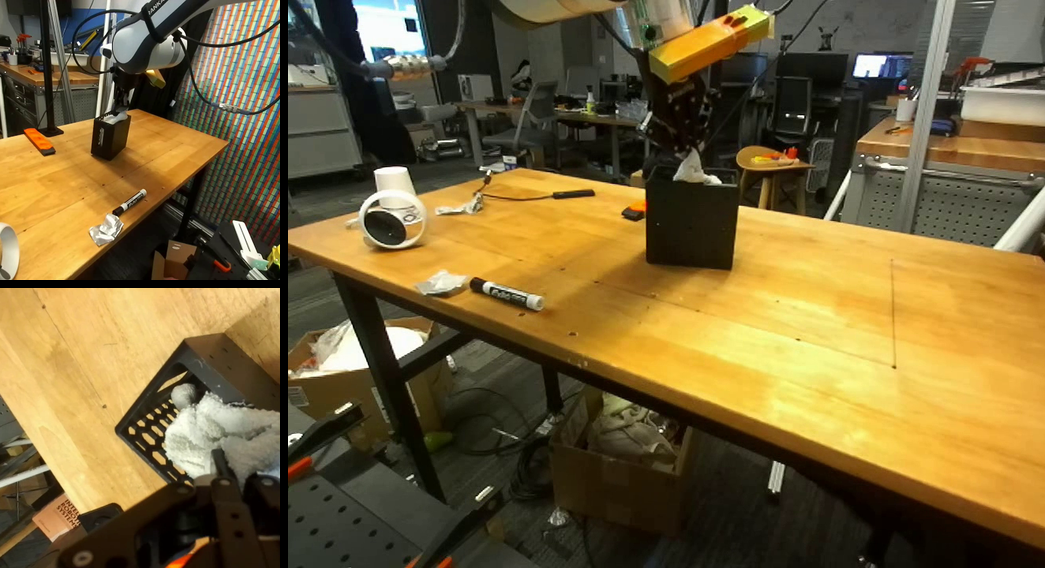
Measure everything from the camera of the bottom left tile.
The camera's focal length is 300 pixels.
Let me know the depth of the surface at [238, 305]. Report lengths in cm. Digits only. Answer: 26.6
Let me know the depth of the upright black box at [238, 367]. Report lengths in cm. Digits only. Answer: 22.0
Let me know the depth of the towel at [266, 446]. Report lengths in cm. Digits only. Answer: 13.9
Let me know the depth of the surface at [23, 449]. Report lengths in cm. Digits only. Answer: 180.5
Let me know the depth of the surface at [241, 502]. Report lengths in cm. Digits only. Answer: 10.5
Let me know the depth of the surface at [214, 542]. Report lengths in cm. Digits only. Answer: 8.8
